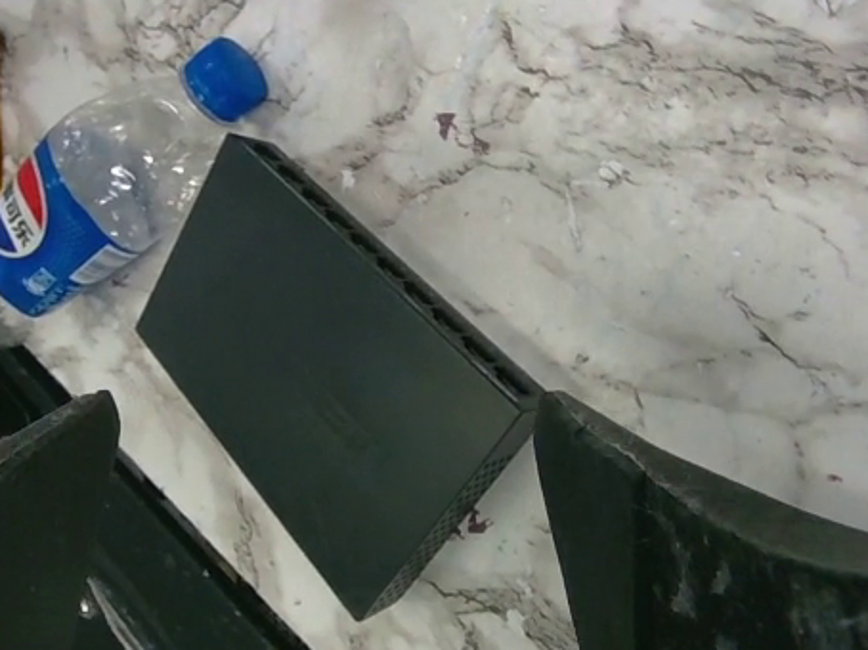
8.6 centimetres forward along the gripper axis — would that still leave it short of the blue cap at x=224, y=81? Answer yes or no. yes
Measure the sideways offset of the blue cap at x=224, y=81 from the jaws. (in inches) left: 1.7 inches
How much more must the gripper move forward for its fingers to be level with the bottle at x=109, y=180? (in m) 0.179 metres
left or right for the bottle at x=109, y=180 left
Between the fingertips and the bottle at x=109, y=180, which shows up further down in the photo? the fingertips
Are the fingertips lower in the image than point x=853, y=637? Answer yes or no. no
